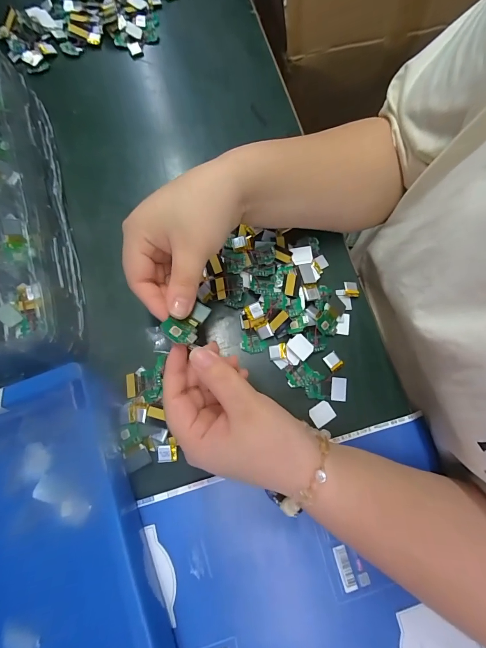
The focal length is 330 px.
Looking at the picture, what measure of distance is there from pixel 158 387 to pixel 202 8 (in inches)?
19.43

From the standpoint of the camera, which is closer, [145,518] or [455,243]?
[455,243]

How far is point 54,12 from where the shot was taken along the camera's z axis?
414 millimetres

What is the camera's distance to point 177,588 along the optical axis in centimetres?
26.8

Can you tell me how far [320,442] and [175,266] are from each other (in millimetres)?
166

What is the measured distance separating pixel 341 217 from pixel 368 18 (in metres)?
0.345

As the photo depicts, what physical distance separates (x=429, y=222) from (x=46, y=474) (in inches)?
14.16

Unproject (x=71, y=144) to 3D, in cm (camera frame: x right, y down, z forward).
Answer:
(-19.8, -20.7, 37.9)

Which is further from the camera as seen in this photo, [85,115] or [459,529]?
[85,115]

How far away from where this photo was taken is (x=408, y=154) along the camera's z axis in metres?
0.285

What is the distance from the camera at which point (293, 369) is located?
0.311 metres

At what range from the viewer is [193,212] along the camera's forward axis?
0.758 ft

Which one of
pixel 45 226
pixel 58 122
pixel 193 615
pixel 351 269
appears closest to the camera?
pixel 193 615

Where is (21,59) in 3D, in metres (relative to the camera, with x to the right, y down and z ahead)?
(-0.264, -0.315, 0.391)

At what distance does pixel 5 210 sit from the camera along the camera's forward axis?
11.58 inches

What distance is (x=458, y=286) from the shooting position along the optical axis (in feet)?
0.714

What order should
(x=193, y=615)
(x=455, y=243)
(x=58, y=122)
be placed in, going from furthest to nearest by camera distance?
(x=58, y=122) > (x=193, y=615) > (x=455, y=243)

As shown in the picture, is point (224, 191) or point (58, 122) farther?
point (58, 122)

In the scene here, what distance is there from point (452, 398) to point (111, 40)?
543 millimetres

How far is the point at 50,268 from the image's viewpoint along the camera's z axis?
286 millimetres

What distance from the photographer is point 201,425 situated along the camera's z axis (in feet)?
0.725

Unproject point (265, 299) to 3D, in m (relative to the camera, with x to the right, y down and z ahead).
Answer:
(0.022, -0.023, 0.321)

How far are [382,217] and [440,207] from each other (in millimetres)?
112
